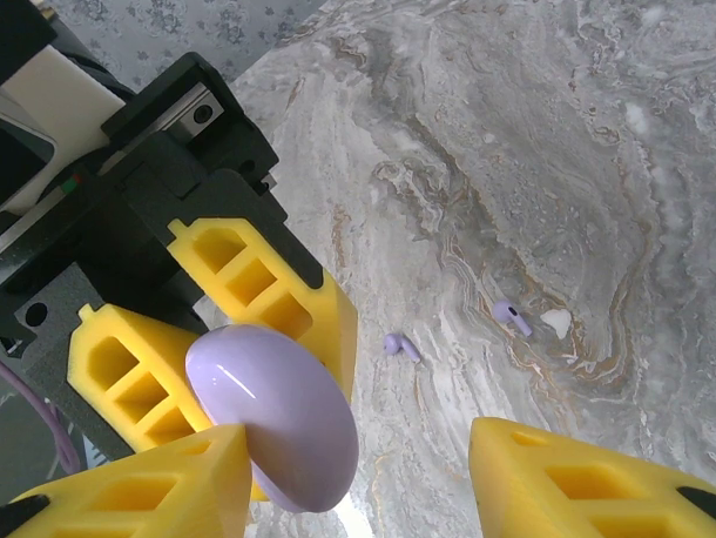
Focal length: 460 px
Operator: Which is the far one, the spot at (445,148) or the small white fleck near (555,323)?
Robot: That's the spot at (445,148).
